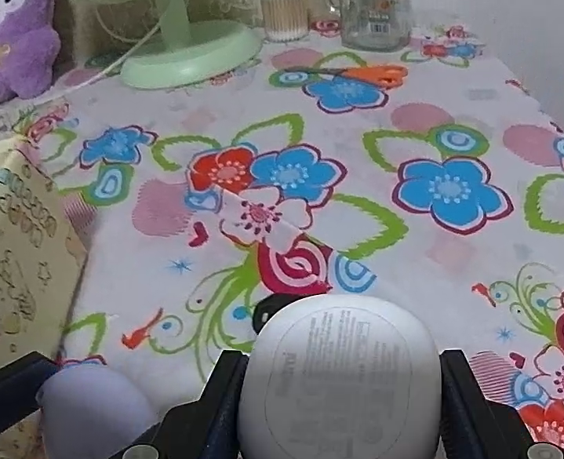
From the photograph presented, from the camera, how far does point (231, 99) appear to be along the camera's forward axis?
45.4 centimetres

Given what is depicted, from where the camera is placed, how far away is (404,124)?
0.38 metres

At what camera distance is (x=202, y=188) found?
0.34 m

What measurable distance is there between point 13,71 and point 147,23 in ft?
0.65

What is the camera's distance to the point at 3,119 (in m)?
0.51

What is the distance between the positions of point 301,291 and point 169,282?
0.260ft

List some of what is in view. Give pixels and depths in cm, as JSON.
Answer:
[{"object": "white rounded case", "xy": [338, 406], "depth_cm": 9.1}]

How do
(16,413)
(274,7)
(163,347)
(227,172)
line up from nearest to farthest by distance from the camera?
1. (16,413)
2. (163,347)
3. (227,172)
4. (274,7)

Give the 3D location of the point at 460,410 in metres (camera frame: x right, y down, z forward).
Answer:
(0.034, 0.036, 0.086)

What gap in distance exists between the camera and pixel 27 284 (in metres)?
0.22

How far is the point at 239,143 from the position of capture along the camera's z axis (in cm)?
38.8

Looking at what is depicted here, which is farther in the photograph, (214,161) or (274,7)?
(274,7)

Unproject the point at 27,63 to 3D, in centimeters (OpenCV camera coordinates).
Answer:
(-33.3, -21.0, 53.5)

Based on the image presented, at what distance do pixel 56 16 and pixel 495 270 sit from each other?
656mm

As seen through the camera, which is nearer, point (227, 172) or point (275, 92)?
point (227, 172)

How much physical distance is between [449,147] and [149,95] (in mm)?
315

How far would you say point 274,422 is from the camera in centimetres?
9.1

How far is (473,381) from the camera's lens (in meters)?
0.09
